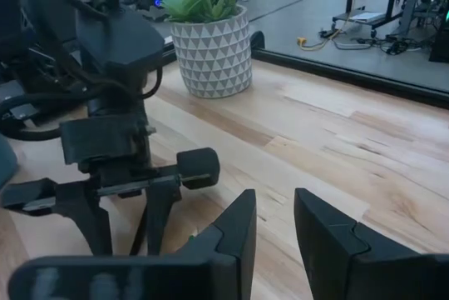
How far must you still advance to be level with the teal bin at pixel (0, 161)? In inches, please. Roughly is fine.
~9 inches
Does reaching the teal bin at pixel (0, 161) mean moving the hand left or right?
Left
